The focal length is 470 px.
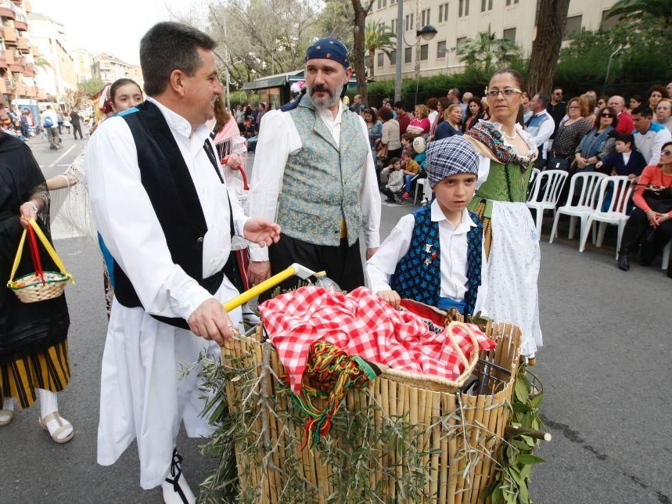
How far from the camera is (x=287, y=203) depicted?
9.36ft

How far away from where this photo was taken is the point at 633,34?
2290 centimetres

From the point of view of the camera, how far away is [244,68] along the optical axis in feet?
158

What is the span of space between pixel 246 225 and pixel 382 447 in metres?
1.22

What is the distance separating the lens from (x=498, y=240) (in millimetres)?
3189

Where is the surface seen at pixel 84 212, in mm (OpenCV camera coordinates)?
(-1864, -293, 3513)

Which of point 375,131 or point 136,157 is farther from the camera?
point 375,131

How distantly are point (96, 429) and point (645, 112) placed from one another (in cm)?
800

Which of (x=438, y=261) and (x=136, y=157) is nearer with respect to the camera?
(x=136, y=157)

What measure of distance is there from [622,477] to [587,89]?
18426 mm

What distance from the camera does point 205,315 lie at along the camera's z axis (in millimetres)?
1597

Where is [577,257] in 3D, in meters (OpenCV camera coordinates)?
(3.36, 0.08, 6.56)

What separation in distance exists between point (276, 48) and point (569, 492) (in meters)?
39.3

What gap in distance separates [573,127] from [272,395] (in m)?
8.39

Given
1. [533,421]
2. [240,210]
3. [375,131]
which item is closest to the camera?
[533,421]

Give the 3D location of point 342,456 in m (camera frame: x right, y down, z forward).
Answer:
(0.02, 0.63, 1.45)

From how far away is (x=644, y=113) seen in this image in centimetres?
703

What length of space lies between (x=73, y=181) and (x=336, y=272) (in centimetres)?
206

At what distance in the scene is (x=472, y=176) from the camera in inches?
99.2

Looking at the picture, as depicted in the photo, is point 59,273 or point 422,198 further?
point 422,198

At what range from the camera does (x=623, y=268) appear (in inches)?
238

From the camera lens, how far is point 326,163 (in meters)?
2.80

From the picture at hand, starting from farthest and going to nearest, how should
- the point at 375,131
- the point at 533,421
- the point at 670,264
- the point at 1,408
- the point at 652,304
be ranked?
the point at 375,131
the point at 670,264
the point at 652,304
the point at 1,408
the point at 533,421
